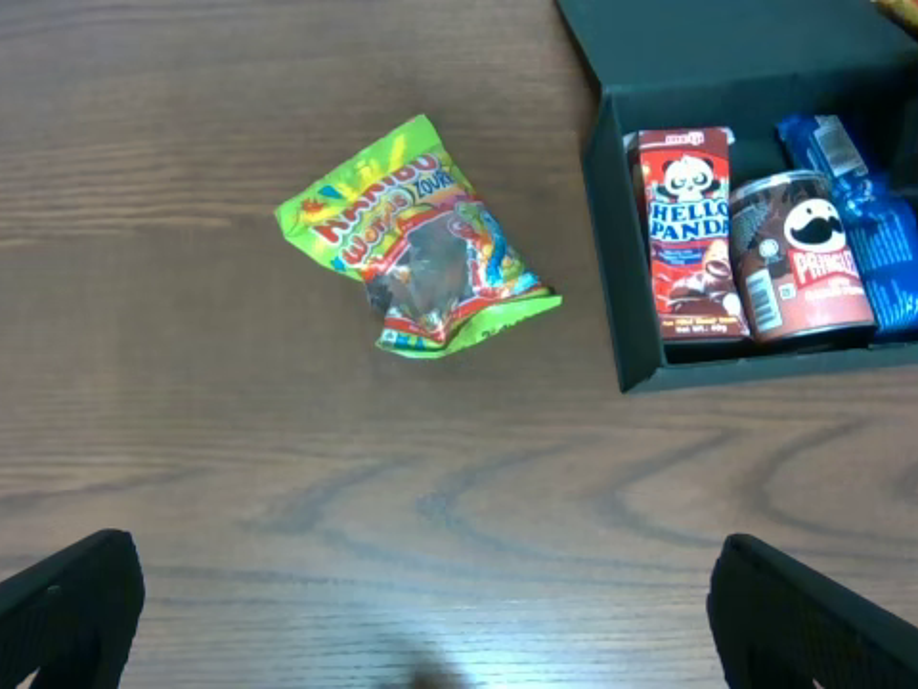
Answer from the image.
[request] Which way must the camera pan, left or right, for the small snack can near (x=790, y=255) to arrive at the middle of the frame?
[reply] Right.
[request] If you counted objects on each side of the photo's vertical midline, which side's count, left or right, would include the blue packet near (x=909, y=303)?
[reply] Right.
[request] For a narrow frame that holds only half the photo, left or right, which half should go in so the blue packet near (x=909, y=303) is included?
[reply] Right.
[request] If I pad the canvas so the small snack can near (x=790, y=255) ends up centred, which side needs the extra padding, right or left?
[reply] Right.
